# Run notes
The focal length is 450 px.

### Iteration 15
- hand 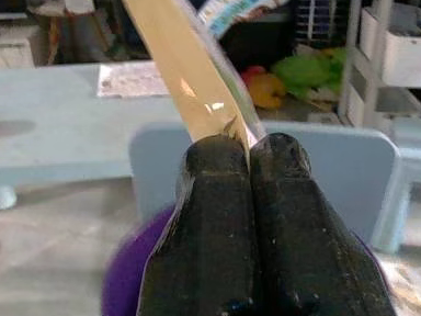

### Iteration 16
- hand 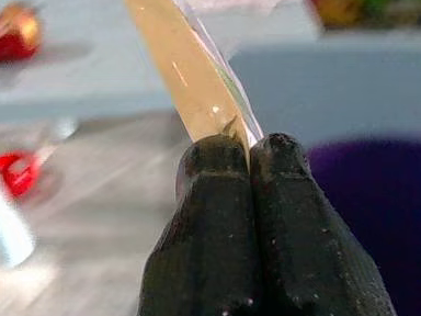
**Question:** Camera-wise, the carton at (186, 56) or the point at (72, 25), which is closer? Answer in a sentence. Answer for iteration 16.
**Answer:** Depth-wise, of the carton at (186, 56) and the point at (72, 25), the nearer is the carton at (186, 56).

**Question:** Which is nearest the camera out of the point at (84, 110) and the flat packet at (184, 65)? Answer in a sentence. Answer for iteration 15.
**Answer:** For the point at (84, 110) versus the flat packet at (184, 65), closer to the camera is the flat packet at (184, 65).

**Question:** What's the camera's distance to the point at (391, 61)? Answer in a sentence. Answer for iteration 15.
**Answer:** The distance from the camera to the point at (391, 61) is 131.3cm.

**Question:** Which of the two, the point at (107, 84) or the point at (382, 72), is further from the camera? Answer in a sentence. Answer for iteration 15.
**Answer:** Of the point at (107, 84) and the point at (382, 72), the one with the larger depth is the point at (382, 72).

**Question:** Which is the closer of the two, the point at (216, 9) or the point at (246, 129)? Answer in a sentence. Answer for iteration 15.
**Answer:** Comparing the point at (216, 9) and the point at (246, 129), the smaller distance from the camera belongs to the point at (246, 129).

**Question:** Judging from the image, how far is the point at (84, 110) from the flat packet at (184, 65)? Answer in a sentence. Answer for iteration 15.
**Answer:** In the real scene, the point at (84, 110) and the flat packet at (184, 65) are separated by 90.8cm, point to point.

